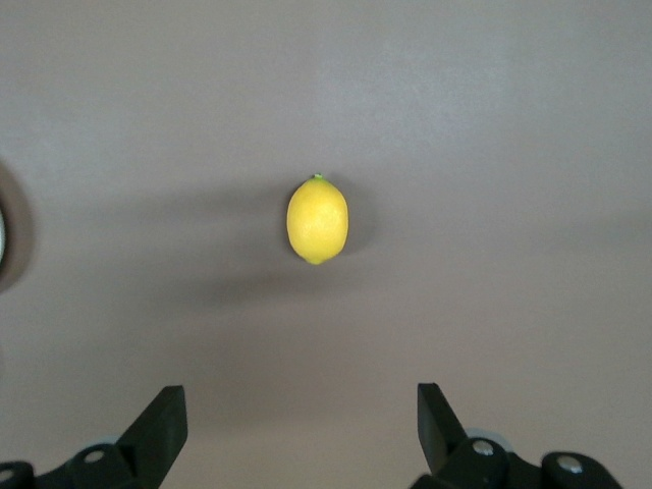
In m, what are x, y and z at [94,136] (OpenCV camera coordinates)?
(-0.259, -0.122, 0.432)

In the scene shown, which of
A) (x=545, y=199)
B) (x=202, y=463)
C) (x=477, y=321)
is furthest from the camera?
(x=202, y=463)

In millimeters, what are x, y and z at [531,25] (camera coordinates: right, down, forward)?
(205, -223, 395)

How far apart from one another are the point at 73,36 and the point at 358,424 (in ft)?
1.82

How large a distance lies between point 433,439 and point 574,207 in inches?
16.08

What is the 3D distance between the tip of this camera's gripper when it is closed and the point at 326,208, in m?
0.25

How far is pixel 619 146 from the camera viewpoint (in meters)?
0.42

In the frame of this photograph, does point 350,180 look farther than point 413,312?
No

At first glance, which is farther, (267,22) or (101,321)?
(101,321)

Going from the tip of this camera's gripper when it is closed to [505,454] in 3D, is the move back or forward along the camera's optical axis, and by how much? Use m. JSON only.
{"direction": "back", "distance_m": 0.062}

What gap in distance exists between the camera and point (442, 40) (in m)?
0.40

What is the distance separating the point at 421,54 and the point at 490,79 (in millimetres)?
77

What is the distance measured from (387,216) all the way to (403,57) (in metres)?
0.17

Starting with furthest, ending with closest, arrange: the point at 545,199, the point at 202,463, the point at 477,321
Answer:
the point at 202,463, the point at 477,321, the point at 545,199

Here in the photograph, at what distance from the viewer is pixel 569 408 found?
1.640ft

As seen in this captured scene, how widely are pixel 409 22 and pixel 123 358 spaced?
0.51 m

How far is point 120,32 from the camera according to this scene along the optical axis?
0.41 meters

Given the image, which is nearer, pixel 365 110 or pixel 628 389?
pixel 365 110

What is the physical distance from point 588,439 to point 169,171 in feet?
2.04

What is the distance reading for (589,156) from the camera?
0.42 m

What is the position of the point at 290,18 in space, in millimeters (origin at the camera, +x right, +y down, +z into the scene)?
(-38, -232, 399)

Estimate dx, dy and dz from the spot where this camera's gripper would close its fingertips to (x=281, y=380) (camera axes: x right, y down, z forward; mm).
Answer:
(-49, 111, 336)

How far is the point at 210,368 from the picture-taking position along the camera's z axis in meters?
0.50

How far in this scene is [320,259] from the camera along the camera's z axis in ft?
1.36

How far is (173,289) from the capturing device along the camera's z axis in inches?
18.66

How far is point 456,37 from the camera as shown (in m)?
0.40

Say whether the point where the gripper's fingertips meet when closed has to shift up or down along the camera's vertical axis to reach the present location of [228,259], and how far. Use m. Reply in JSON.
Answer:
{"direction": "up", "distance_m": 0.044}
